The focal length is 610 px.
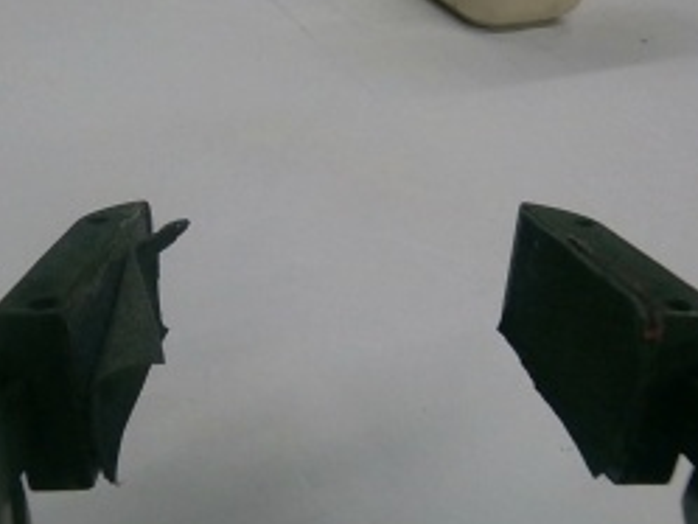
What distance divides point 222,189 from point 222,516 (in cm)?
11.6

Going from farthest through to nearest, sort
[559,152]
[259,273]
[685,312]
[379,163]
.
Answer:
[559,152] > [379,163] > [259,273] > [685,312]

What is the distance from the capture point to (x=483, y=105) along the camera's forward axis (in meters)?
0.285

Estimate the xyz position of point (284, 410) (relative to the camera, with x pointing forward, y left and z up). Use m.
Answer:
(0.153, 0.017, -0.038)

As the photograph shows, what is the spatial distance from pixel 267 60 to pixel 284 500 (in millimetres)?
210

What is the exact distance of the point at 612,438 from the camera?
8.4 cm

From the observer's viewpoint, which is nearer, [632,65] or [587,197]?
[587,197]

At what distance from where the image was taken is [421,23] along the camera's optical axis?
338 millimetres

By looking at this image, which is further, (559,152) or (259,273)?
(559,152)

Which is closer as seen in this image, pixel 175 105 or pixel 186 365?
pixel 186 365

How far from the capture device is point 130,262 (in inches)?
3.71

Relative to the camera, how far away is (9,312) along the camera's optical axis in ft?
0.233

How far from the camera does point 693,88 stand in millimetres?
333

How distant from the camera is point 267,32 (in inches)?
11.94

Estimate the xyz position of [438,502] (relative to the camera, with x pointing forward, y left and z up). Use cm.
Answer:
(14.3, -2.1, -5.7)

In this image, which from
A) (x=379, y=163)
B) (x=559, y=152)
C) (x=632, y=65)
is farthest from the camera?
(x=632, y=65)

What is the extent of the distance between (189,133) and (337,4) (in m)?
0.151

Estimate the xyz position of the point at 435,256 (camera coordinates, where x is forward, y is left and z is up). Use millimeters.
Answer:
(206, -28, 2)

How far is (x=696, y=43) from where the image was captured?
0.380 meters

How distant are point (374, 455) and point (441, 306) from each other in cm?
5.7

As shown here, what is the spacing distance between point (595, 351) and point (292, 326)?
0.100 metres

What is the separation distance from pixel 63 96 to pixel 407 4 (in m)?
0.206

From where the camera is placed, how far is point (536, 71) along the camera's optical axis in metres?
0.319
